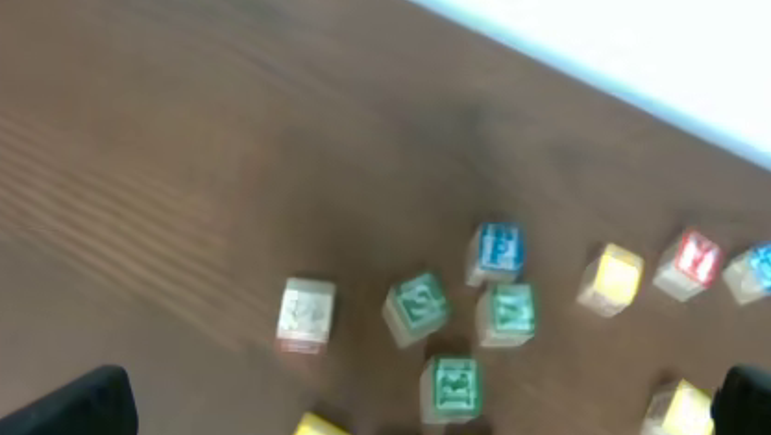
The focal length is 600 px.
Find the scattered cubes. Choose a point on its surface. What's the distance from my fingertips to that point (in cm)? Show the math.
Where the fingertips would meet: pixel (414, 403), depth: about 9.5 cm
Scattered cubes: pixel (453, 385), depth: about 36.3 cm
Ahead = object depth - fingertip depth = 36.3 - 9.5 = 26.8 cm
Right of the fingertips: about 2.1 cm
Down from the fingertips: about 8.4 cm
Straight-line distance = sqrt(ahead^2 + right^2 + down^2) = sqrt(26.8^2 + 2.1^2 + 8.4^2) = 28.2 cm
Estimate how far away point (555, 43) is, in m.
0.550
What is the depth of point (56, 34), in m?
0.456
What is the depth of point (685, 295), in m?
0.460
